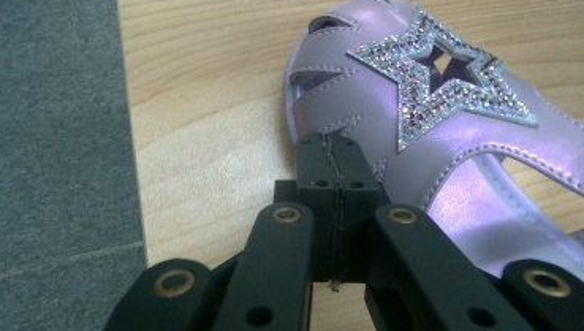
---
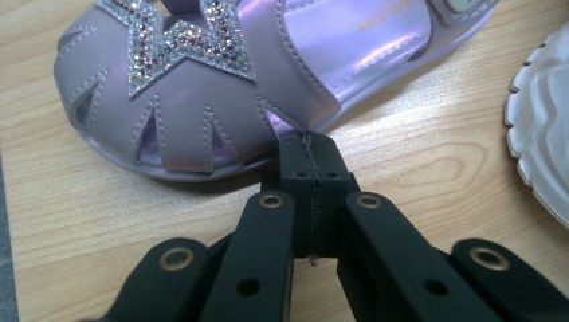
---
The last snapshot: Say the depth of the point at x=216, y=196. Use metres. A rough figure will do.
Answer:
0.11 metres.
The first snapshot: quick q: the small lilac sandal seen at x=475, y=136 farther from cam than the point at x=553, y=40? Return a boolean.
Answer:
False
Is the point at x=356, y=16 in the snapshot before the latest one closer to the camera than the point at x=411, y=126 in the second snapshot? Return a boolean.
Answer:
True
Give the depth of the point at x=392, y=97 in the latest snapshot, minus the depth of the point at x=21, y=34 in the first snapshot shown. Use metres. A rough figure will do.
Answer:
-0.64 metres.
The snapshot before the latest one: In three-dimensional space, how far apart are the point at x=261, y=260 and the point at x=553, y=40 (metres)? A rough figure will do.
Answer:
0.18 metres.
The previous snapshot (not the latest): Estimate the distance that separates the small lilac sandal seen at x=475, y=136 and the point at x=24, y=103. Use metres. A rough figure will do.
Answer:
0.89 metres.
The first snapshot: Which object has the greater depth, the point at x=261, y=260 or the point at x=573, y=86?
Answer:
The point at x=573, y=86.
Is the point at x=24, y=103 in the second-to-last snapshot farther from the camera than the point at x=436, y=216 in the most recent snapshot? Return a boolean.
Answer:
True
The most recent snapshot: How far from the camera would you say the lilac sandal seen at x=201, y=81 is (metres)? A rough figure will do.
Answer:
0.09 metres.
